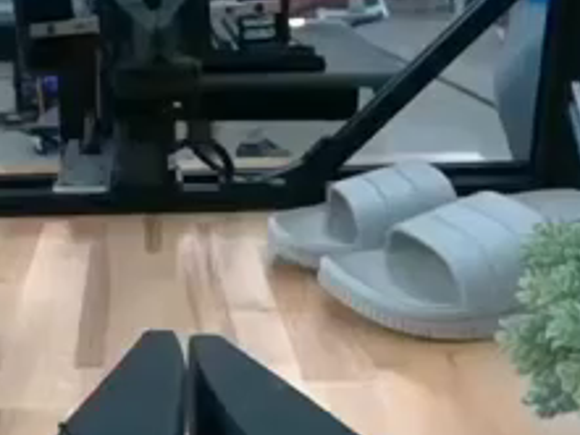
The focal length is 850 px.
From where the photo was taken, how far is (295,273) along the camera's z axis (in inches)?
19.37

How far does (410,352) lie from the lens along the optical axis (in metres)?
0.420

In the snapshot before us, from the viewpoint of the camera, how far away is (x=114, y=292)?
45.1 cm

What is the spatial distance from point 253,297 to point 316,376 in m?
0.075

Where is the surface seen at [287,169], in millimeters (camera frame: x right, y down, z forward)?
(-5, -35, 629)

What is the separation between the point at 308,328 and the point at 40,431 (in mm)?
146

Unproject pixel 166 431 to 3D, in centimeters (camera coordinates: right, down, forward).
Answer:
(-1.1, 1.9, 7.5)

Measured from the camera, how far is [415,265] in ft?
1.633

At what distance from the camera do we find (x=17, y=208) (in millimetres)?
558

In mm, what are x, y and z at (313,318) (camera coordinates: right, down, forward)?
(10, 51, 440)

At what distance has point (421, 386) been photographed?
1.297ft

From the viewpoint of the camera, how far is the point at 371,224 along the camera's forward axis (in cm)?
53.3

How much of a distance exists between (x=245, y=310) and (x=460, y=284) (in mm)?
110

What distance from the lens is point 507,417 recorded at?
0.379 metres

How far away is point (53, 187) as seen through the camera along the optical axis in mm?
587
